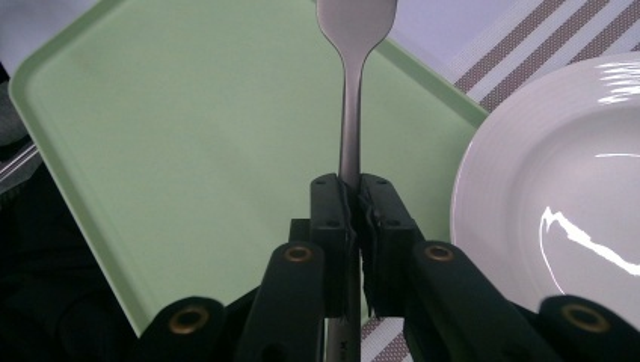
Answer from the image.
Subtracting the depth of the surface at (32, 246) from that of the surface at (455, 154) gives -12 centimetres.
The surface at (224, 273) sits 23 centimetres from the camera.
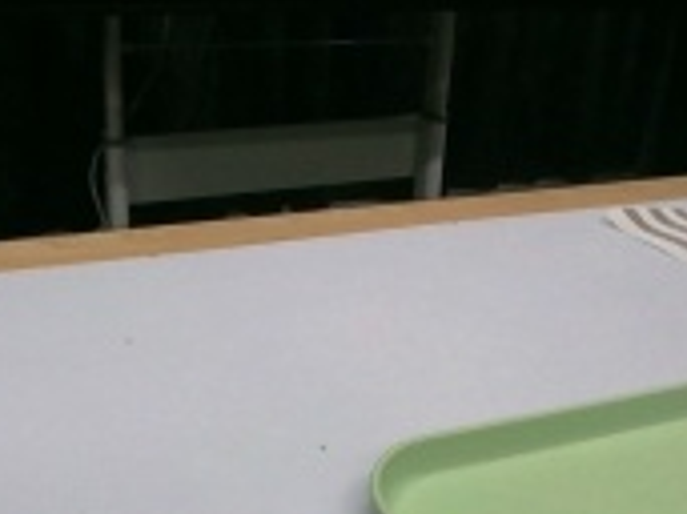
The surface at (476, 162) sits 226 centimetres from the camera.
